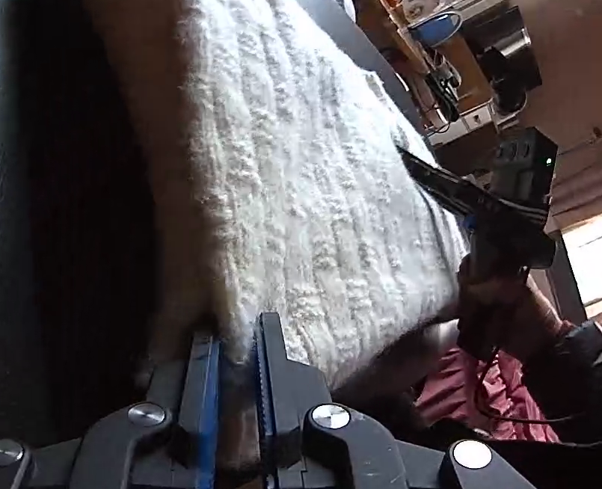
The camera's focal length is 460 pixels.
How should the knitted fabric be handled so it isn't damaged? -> Grip it gently and avoid snagging or stretching it
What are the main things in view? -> White knitted fabric, two grippers, a person's hand, red clothing, a cluttered surface
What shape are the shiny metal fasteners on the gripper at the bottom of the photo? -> Round
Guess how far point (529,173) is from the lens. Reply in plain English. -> It's about 37.4 cm away.
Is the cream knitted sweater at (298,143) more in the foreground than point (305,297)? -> no
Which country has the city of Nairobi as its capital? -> Kenya
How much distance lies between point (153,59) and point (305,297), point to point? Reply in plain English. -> It comes to 10.2 cm.
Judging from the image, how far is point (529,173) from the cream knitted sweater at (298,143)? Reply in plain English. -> Estimated: 27.0 cm.
